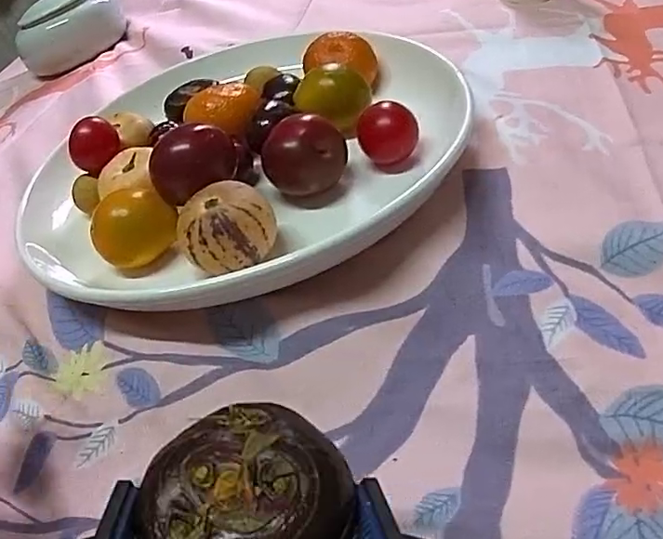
Q1. What depth does the camera see the spot at pixel (392, 111) at?
1: 0.173m 2: 0.273m
A1. 2

Q2. How far would I have to move to get from the spot at pixel (531, 180) to the spot at pixel (295, 96) in a straight line?
1: 0.135m 2: 0.080m 3: 0.229m
A2. 1

Q3. Assess if the spot at pixel (295, 96) is at a larger distance from the camera than the spot at pixel (531, 180).
1: No 2: Yes
A3. 2

Q4. Which of the spot at pixel (336, 251) and the spot at pixel (3, 219) is the camera farther from?
1: the spot at pixel (336, 251) 2: the spot at pixel (3, 219)
A4. 2

Q5. distance the spot at pixel (157, 418) and the spot at pixel (392, 111)
1: 0.281m 2: 0.178m 3: 0.443m
A5. 2

Q6. What's the depth to the spot at pixel (62, 282)?
1: 0.347m 2: 0.519m 3: 0.232m 4: 0.156m
A6. 3

Q7. What's the depth of the spot at pixel (157, 418) in this frame?
1: 0.207m 2: 0.339m 3: 0.554m 4: 0.127m
A7. 1

